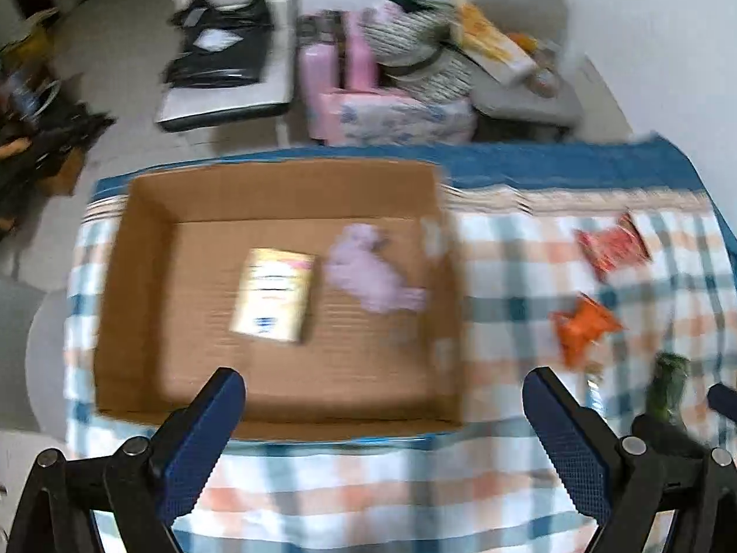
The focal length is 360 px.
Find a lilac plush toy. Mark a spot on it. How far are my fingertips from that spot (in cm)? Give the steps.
Where the fingertips would meet: pixel (381, 359), depth ≈ 13.1 cm
Lilac plush toy: pixel (355, 269), depth ≈ 36.1 cm
Forward = object depth − fingertip depth = 36.1 − 13.1 = 23.0 cm
Right of the fingertips ≈ -2.8 cm
Down from the fingertips ≈ -3.1 cm
Distance = √(forward² + right² + down²) = √(23.0² + (-2.8)² + (-3.1)²) = 23.4 cm
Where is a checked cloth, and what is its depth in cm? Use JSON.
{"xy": [461, 528], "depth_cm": 30.8}
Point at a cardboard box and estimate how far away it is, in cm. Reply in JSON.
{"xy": [361, 375], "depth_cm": 36.2}
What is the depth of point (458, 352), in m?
0.291
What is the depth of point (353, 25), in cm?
92.6
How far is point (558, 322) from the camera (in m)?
0.398
